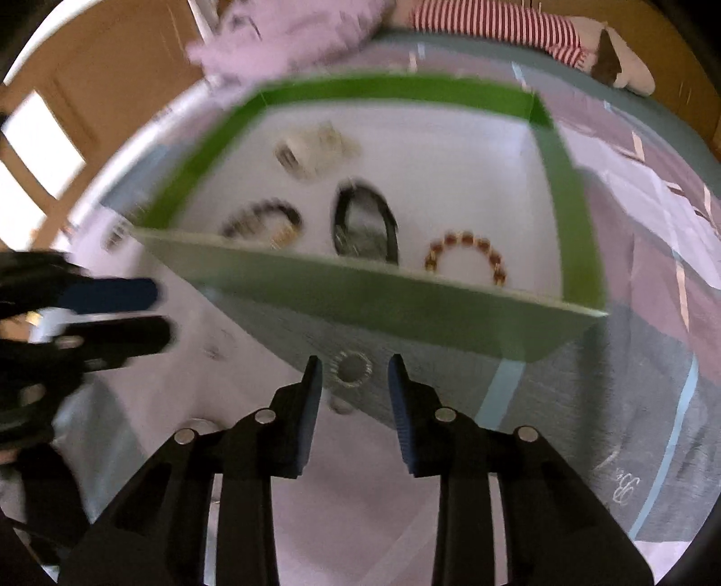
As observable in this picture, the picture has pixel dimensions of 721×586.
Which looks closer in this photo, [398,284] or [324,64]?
[398,284]

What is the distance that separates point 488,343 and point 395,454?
7.3 centimetres

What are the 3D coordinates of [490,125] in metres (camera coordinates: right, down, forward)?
(0.119, -0.149, 0.193)

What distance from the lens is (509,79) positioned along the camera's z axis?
298mm

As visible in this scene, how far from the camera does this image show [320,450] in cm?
13.1

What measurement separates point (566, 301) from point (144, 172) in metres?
0.559

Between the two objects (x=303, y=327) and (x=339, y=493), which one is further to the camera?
(x=303, y=327)

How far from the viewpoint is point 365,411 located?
5.40 inches

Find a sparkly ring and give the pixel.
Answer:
[351, 368]

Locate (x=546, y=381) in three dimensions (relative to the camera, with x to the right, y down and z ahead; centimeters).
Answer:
(10.7, 5.0, 12.4)

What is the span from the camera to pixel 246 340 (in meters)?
0.168

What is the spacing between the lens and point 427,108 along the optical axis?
0.202 meters

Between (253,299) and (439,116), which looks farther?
(439,116)

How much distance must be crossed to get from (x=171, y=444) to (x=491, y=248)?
19.2 centimetres

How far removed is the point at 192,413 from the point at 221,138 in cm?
22.8

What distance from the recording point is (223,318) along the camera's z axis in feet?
0.587

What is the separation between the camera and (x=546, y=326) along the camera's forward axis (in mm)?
90

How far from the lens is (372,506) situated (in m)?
0.112
